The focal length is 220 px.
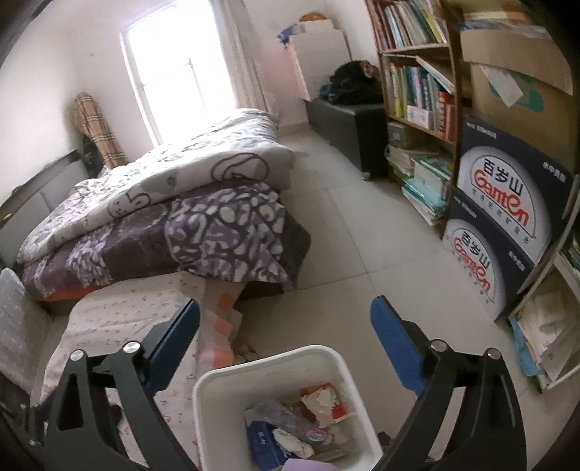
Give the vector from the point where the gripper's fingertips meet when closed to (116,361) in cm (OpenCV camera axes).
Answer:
(-6.3, 0.8, -7.4)

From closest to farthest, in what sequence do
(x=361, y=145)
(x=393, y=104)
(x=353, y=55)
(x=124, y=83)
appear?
1. (x=393, y=104)
2. (x=361, y=145)
3. (x=353, y=55)
4. (x=124, y=83)

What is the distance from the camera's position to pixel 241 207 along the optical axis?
0.48 meters

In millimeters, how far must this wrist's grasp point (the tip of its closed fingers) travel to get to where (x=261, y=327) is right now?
543

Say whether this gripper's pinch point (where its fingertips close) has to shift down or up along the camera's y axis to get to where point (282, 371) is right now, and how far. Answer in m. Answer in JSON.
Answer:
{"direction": "down", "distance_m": 0.163}

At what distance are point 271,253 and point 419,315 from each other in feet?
1.46

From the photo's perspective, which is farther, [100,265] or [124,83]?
[124,83]

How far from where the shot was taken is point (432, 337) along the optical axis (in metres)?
0.46

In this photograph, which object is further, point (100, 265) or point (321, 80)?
point (321, 80)

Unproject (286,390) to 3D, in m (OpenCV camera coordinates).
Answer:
(0.002, 0.275, 0.345)

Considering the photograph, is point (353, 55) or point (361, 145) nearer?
point (361, 145)

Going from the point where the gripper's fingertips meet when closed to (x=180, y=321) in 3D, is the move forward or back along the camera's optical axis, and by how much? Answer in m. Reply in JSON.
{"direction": "back", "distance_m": 0.040}

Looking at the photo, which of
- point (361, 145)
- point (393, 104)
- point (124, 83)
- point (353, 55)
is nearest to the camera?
point (393, 104)

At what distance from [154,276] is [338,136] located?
1.27 m

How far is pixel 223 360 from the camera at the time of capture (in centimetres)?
35.4

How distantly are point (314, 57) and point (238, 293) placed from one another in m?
1.83

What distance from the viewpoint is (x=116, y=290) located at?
0.47 meters

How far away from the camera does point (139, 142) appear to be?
2.10 meters

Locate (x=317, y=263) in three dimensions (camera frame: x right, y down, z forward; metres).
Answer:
(0.109, 0.082, 0.765)

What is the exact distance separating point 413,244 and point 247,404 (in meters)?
0.72

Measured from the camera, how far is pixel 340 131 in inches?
46.79

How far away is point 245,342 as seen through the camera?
58.9 centimetres

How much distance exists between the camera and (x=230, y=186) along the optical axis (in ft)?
1.76

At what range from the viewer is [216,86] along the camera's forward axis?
1901 mm

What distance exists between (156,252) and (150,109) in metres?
2.45

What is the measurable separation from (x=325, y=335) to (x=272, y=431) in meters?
0.31

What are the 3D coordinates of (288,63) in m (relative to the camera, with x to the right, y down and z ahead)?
(0.027, -1.790, 1.745)
